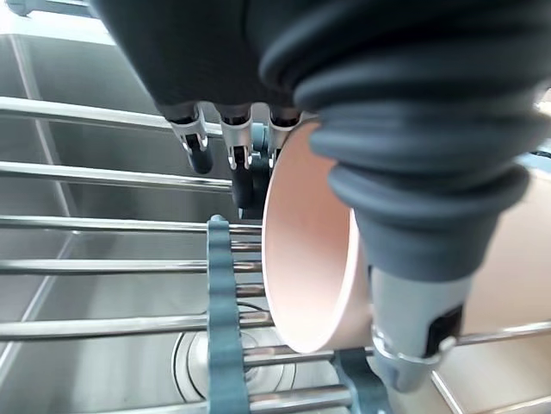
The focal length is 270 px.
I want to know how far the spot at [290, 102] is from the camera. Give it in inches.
Its depth is about 4.0 inches.
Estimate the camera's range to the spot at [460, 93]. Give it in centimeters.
That's 4.5 centimeters.
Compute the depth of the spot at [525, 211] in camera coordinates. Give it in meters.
It's about 0.094 meters away.
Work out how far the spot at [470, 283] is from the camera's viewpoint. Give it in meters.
Approximately 0.068 meters.
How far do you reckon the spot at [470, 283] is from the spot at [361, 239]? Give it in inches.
The distance is about 1.2 inches.
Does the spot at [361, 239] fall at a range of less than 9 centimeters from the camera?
yes
